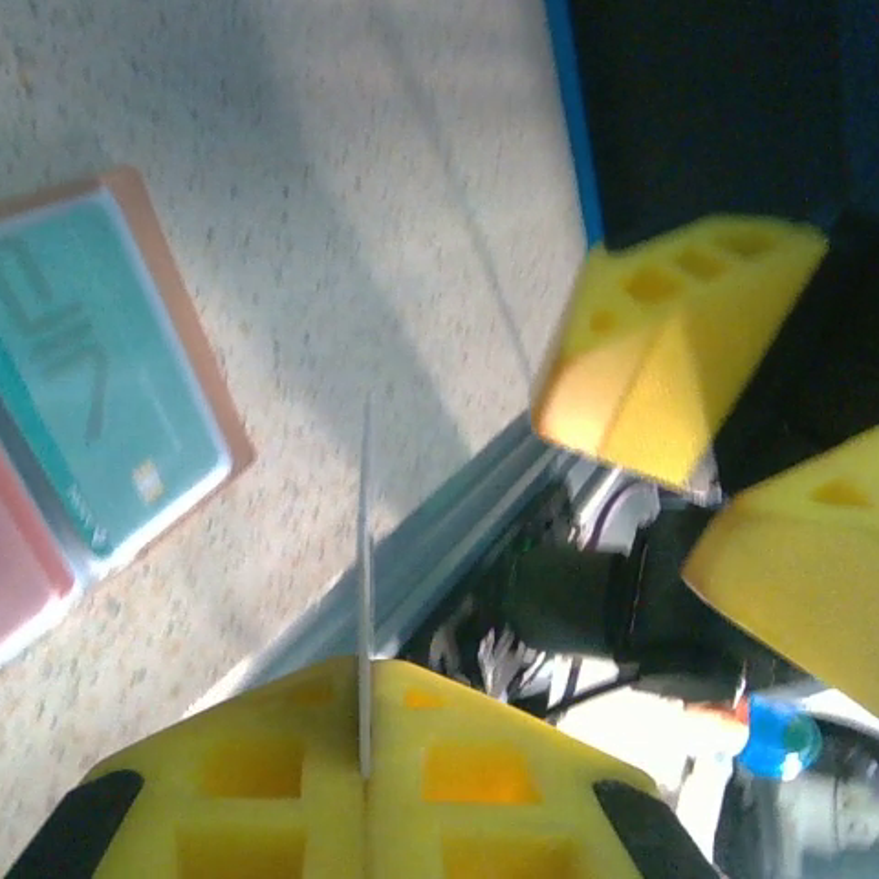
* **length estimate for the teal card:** 3.7 inches
